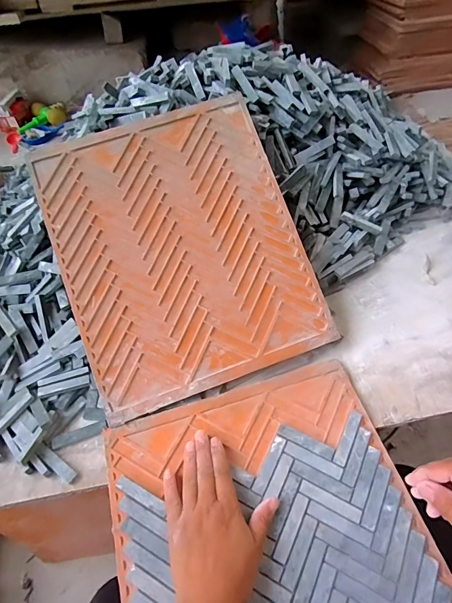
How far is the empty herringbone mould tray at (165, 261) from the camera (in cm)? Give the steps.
Edges: (137, 120), (225, 384)
Physical size ≈ 34.5 cm
Apparent size = sqrt((225 - 137)^2 + (384 - 120)^2) = 278 px
Focal length ≈ 380 px
Depth = focal length * physical size / apparent size = 380 * 34.5 / 278 = 47.2 cm
